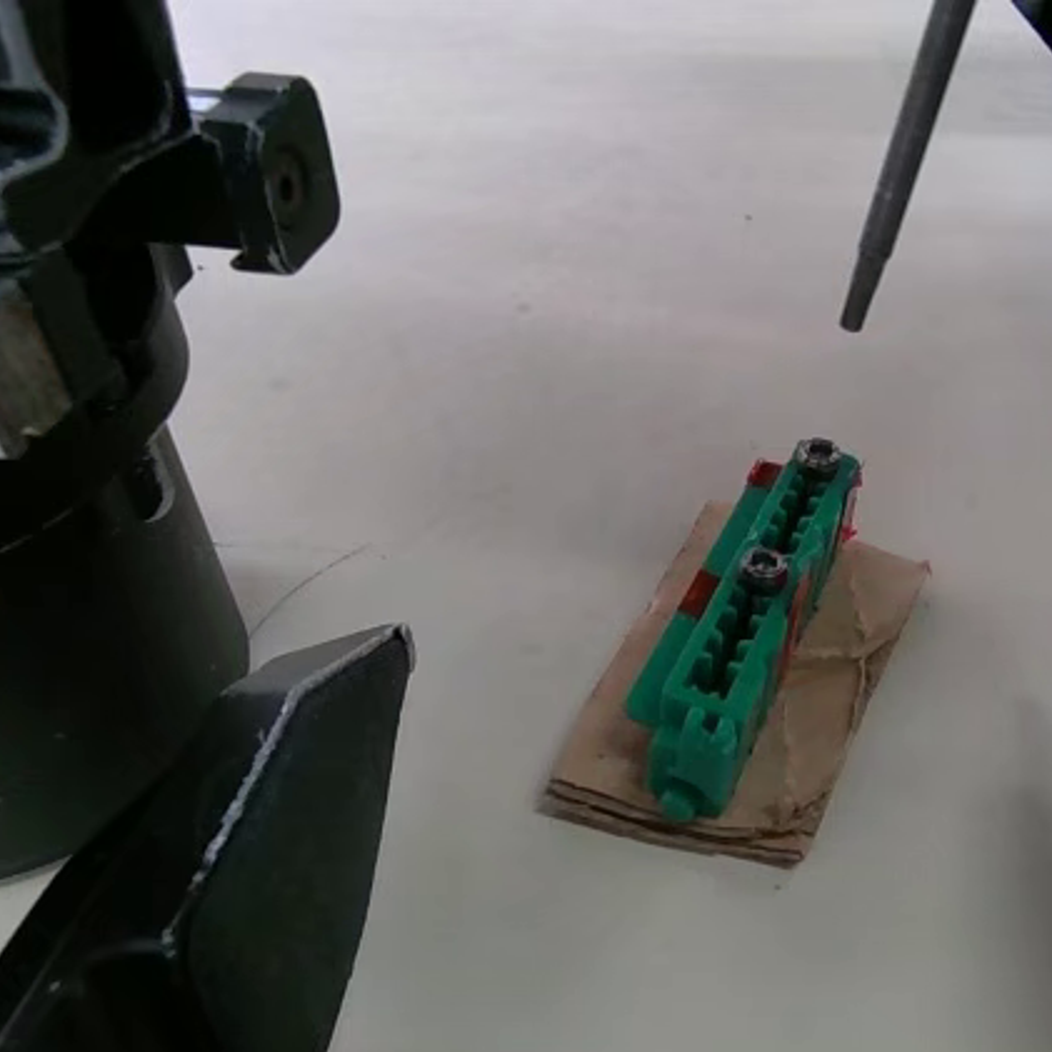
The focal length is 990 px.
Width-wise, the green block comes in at 13 millimeters.
